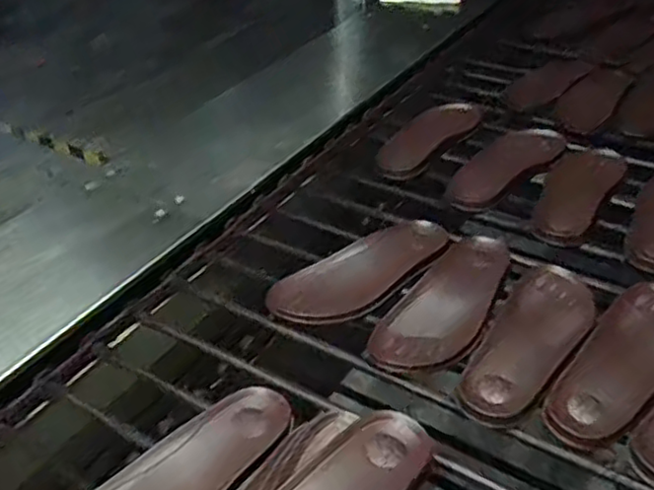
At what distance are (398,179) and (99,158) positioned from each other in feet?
5.78

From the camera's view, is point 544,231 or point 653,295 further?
point 544,231

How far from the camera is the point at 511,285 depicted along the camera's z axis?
83.5 cm

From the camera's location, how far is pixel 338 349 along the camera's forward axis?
29.82 inches

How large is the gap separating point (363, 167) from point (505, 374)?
1.556ft

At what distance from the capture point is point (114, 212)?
981 mm

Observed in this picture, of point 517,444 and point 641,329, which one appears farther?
point 641,329

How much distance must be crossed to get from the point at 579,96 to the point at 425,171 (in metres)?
0.61

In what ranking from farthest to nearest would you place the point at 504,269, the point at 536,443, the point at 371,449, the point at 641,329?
the point at 504,269 > the point at 641,329 > the point at 536,443 > the point at 371,449

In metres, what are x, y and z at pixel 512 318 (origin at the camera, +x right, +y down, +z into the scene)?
(0.206, 0.082, 0.751)

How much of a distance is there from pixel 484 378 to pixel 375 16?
1214 mm

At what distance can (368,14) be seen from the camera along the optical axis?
1.68m

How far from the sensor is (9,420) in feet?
2.32

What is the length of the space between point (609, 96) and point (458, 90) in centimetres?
34.6

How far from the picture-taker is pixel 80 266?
96.4 cm

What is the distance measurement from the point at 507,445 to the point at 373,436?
6.31 inches

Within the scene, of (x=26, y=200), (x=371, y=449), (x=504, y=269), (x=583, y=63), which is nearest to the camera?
(x=371, y=449)

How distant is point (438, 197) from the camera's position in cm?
102.0

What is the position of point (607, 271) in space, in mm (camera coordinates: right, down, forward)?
(371, 35, 895)

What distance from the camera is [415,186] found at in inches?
40.87

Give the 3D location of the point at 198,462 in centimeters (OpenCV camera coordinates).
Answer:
(-11.9, 20.2, 63.0)

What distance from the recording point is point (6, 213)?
2620 millimetres

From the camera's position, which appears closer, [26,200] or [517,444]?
[517,444]
